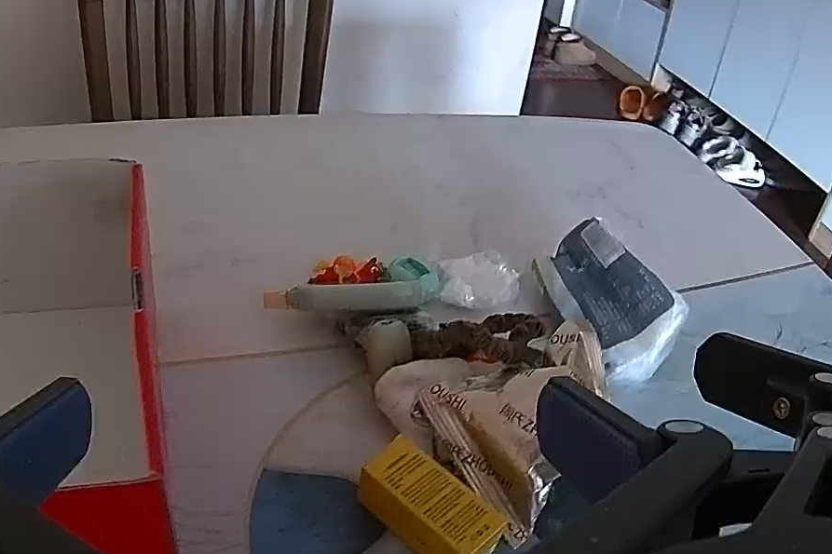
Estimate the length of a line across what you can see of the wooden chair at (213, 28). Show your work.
Physical size: about 44.3 cm
Edge pixels: (81, 33), (332, 24)
Size in the image = sqrt((332 - 81)^2 + (33 - 24)^2) = 251 px
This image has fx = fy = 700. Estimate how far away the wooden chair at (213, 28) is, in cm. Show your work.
Depth = focal length * physical size / size in the image = 700 * 44.3 / 251 = 123.5 cm
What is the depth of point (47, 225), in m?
0.394
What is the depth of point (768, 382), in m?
0.140
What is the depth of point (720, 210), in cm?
60.8
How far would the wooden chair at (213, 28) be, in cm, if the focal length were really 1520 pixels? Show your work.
Depth = focal length * physical size / size in the image = 1520 * 44.3 / 251 = 268.3 cm
